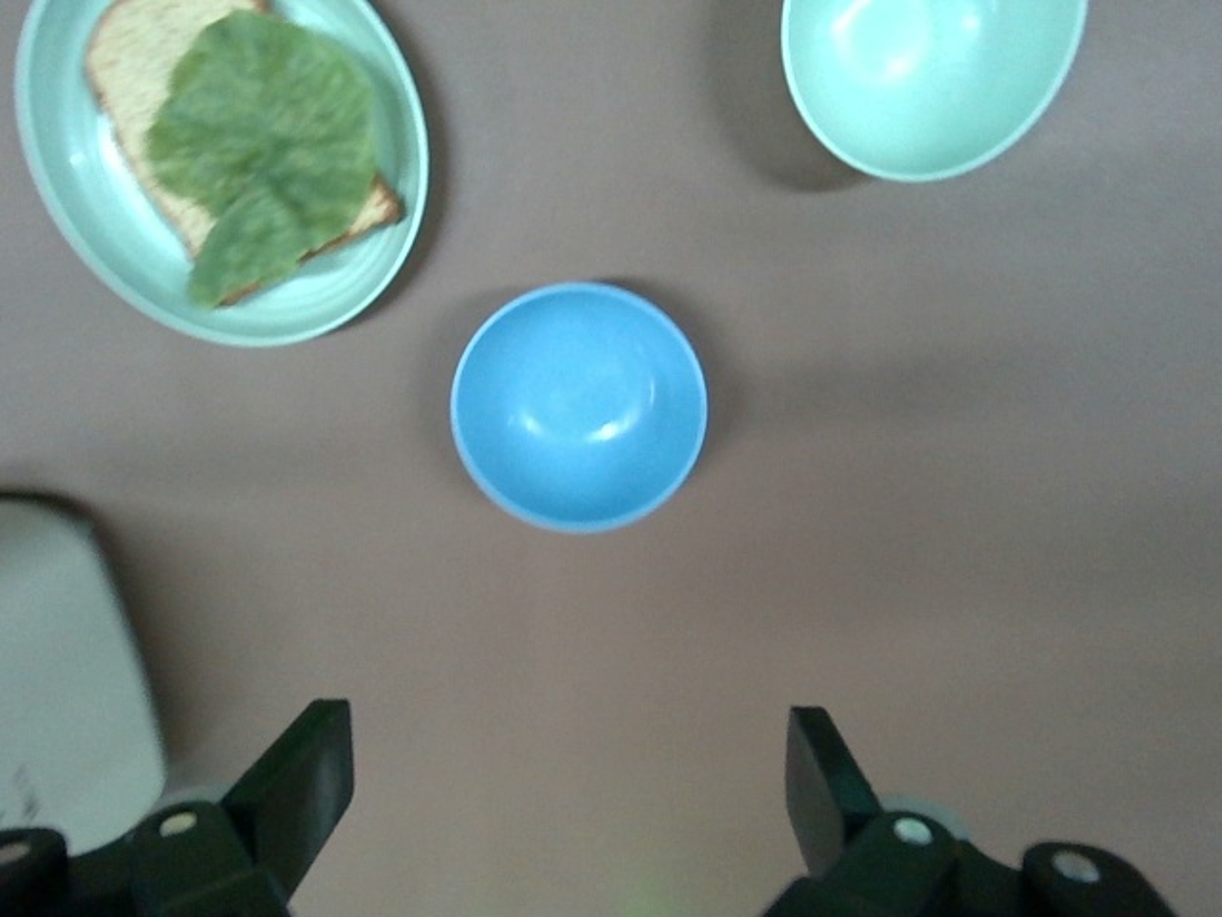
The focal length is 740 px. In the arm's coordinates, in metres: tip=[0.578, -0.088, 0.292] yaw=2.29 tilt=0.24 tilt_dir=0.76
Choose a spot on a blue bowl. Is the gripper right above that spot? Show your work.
Blue bowl: at (577, 405)
Going straight down, the gripper lands at: (592, 414)
Offset right in the picture ~ -0.009 m
Offset up in the picture ~ 0.005 m
Picture right, in the arm's axes = (cos(yaw), sin(yaw)) = (cos(2.29), sin(2.29)) = (-0.659, 0.752)
Picture up, in the arm's axes = (-sin(yaw), cos(yaw)) = (-0.752, -0.659)
Move = offset right * picture right + offset up * picture up = -0.009 * (-0.659, 0.752) + 0.005 * (-0.752, -0.659) = (0.002, -0.010) m
New position = tip + move = (0.578, -0.088) + (0.002, -0.010) = (0.580, -0.098) m
Distance to move = sqrt(0.002**2 + (-0.010)**2) = 0.010 m
Lined up (within 0.02 m)? 0.010 < 0.02, so yes
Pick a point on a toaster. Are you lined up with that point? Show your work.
Toaster: at (67, 669)
Going straight down, the gripper lands at: (592, 414)
Offset right in the picture ~ -0.307 m
Offset up in the picture ~ -0.130 m
Picture right, in the arm's axes = (cos(yaw), sin(yaw)) = (cos(2.29), sin(2.29)) = (-0.659, 0.752)
Picture up, in the arm's axes = (-sin(yaw), cos(yaw)) = (-0.752, -0.659)
Move = offset right * picture right + offset up * picture up = -0.307 * (-0.659, 0.752) + (-0.130) * (-0.752, -0.659) = (0.300, -0.145) m
New position = tip + move = (0.578, -0.088) + (0.300, -0.145) = (0.878, -0.233) m
Distance to move = sqrt(0.300**2 + (-0.145)**2) = 0.333 m
Lined up (within 0.02 m)? 0.333 >= 0.02, so no
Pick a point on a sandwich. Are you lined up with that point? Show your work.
Sandwich: at (264, 144)
Going straight down, the gripper lands at: (592, 414)
Offset right in the picture ~ -0.158 m
Offset up in the picture ~ 0.149 m
Picture right, in the arm's axes = (cos(yaw), sin(yaw)) = (cos(2.29), sin(2.29)) = (-0.659, 0.752)
Picture up, in the arm's axes = (-sin(yaw), cos(yaw)) = (-0.752, -0.659)
Move = offset right * picture right + offset up * picture up = -0.158 * (-0.659, 0.752) + 0.149 * (-0.752, -0.659) = (-0.008, -0.217) m
New position = tip + move = (0.578, -0.088) + (-0.008, -0.217) = (0.570, -0.305) m
Distance to move = sqrt((-0.008)**2 + (-0.217)**2) = 0.217 m
Lined up (within 0.02 m)? 0.217 >= 0.02, so no
